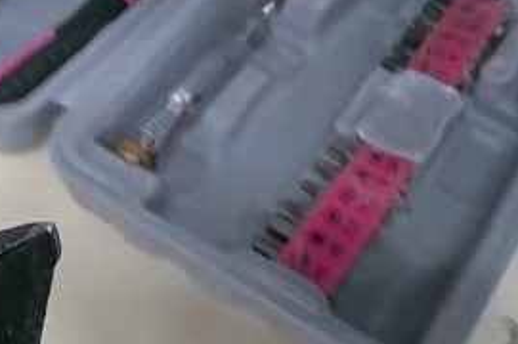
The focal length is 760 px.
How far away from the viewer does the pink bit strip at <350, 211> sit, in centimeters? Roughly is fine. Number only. 20
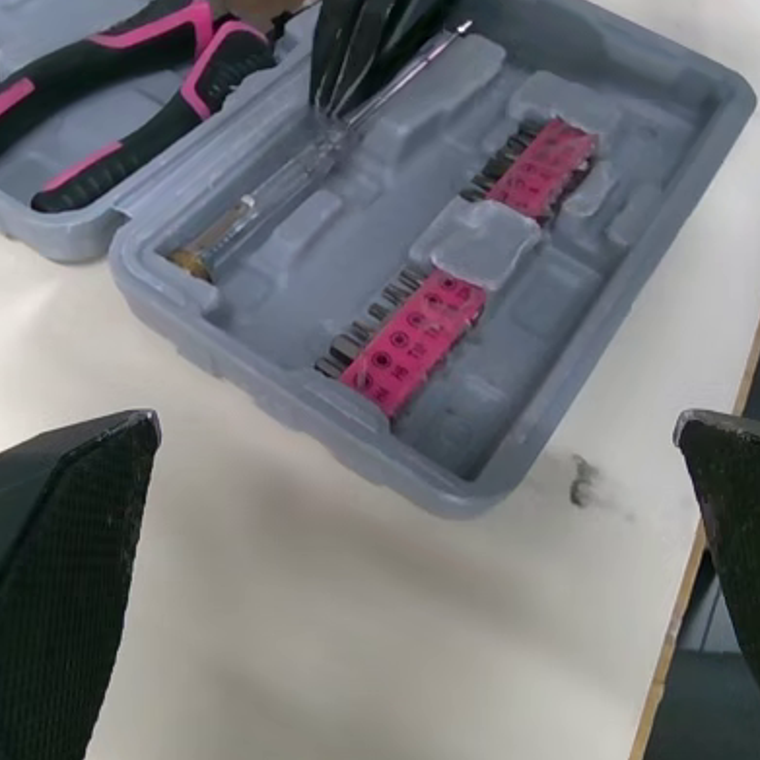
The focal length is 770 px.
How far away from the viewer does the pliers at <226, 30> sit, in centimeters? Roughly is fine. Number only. 25
